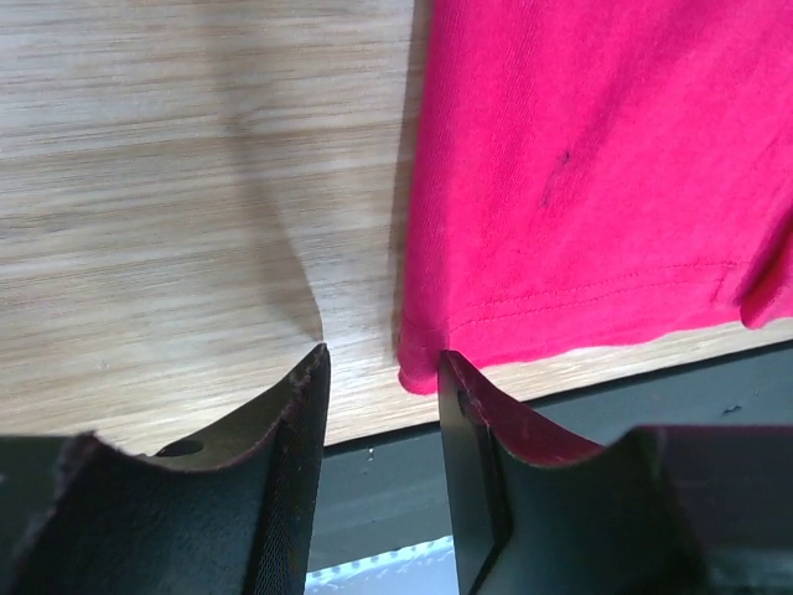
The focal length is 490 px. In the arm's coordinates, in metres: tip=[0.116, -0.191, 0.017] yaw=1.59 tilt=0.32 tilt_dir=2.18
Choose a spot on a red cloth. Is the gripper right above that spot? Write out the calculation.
Red cloth: at (601, 201)
Spot straight below the gripper: (378, 336)
Error right in the picture ≈ 0.065 m
Error up in the picture ≈ 0.043 m
Picture right, in the arm's axes = (cos(yaw), sin(yaw)) = (cos(1.59), sin(1.59)) = (-0.019, 1.000)
Picture up, in the arm's axes = (-sin(yaw), cos(yaw)) = (-1.000, -0.019)
Move = error right × picture right + error up × picture up = 0.065 × (-0.019, 1.000) + 0.043 × (-1.000, -0.019) = (-0.044, 0.064) m
Goal = tip + move = (0.116, -0.191) + (-0.044, 0.064) = (0.072, -0.127) m
Distance to move = √((-0.044)² + 0.064²) = 0.078 m
Lined up (within 0.02 m)? 0.078 ≥ 0.02, so no
